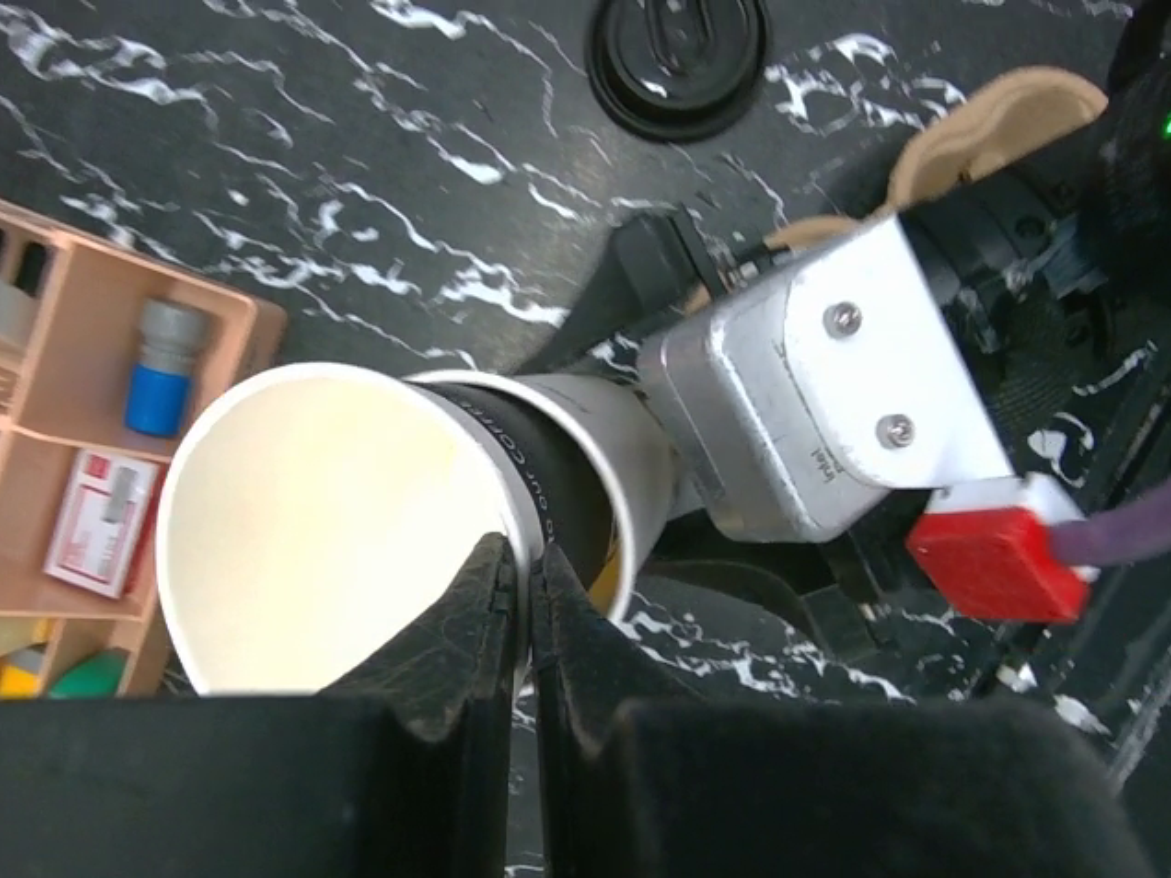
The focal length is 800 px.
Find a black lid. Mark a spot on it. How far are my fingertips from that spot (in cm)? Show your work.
Where the fingertips would meet: at (521, 544), depth ≈ 14.9 cm
Black lid: at (676, 46), depth ≈ 37.0 cm
Ahead = object depth − fingertip depth = 37.0 − 14.9 = 22.1 cm
Right of the fingertips ≈ 6.9 cm
Down from the fingertips ≈ -20.6 cm
Distance = √(ahead² + right² + down²) = √(22.1² + 6.9² + (-20.6)²) = 31.0 cm
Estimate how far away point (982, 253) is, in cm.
18.3
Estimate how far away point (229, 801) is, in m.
0.03
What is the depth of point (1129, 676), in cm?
40.2
